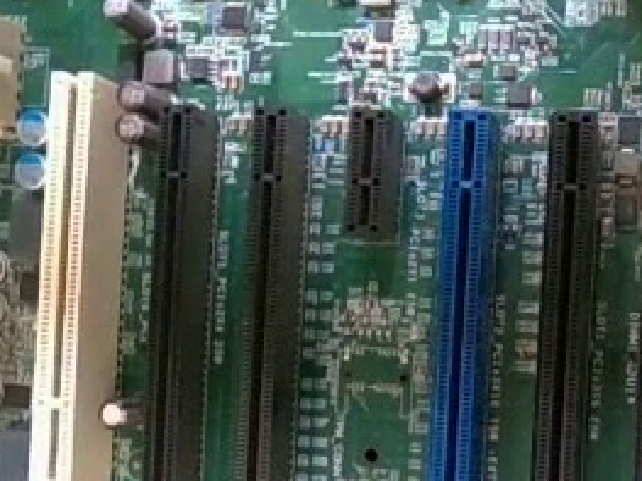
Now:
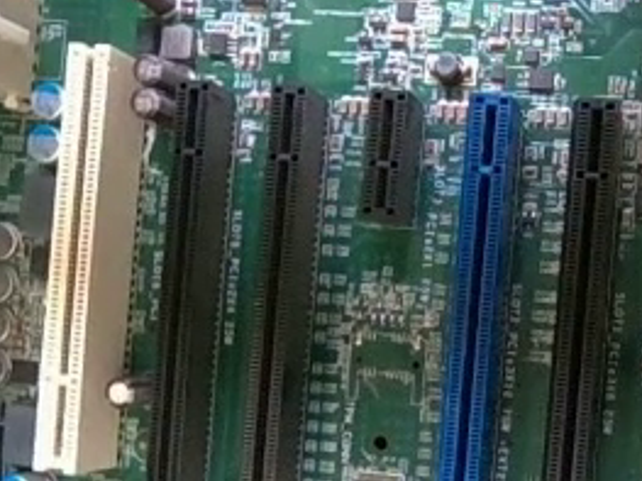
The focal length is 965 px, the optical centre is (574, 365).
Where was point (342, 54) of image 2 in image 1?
[322, 75]
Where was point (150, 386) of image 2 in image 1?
[142, 407]
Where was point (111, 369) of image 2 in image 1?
[103, 391]
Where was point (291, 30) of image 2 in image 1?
[271, 52]
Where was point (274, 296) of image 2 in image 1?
[262, 315]
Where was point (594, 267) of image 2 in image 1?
[575, 276]
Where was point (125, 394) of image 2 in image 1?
[118, 415]
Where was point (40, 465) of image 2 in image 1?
out of view
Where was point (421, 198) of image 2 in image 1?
[403, 214]
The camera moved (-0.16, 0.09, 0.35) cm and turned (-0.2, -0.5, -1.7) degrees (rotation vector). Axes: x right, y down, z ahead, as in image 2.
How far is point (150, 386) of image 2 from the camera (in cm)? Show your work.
Match in image 1: (142, 407)
Lens distortion: small
Without the rotation = (142, 407) rotated by (0.2, 0.5, 1.7) degrees = (151, 391)
Parallax in y = 391 - 386 = 5 px, too small to triangulate
Estimated depth ≈ 19.6 cm
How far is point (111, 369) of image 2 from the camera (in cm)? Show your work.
Match in image 1: (103, 391)
Lens distortion: small
Without the rotation = (103, 391) rotated by (0.2, 0.5, 1.7) degrees = (113, 374)
Parallax in y = 374 - 369 = 5 px, too small to triangulate
Estimated depth ≈ 19.7 cm
